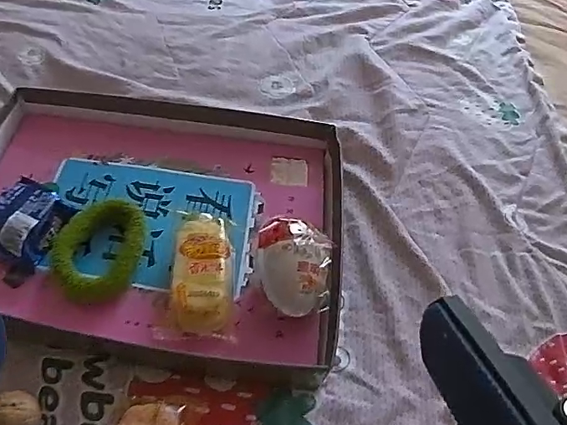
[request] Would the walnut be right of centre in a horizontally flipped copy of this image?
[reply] Yes.
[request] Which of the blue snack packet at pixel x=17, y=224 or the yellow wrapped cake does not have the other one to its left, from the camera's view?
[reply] The blue snack packet.
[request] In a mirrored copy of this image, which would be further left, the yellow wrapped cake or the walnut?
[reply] The yellow wrapped cake.
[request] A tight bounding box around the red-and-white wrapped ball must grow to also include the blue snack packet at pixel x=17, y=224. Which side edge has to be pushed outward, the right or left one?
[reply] Left.
